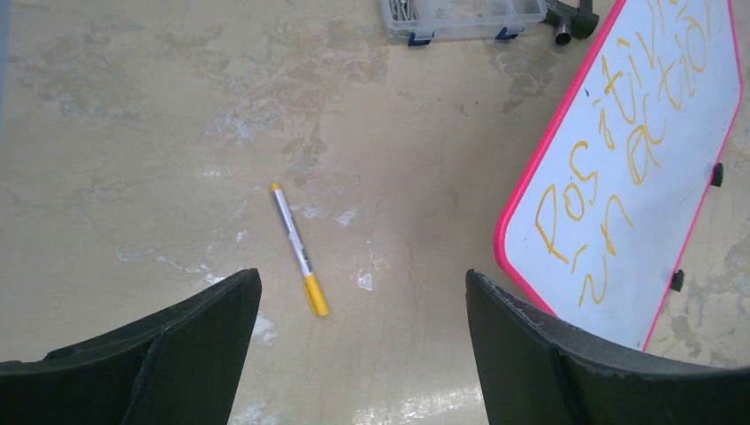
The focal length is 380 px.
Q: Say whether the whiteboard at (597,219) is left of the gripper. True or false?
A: False
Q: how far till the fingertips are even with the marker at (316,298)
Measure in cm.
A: About 10.6 cm
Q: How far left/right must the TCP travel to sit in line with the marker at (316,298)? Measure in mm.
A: Left 55 mm
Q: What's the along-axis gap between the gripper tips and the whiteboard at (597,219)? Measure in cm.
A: About 11.7 cm
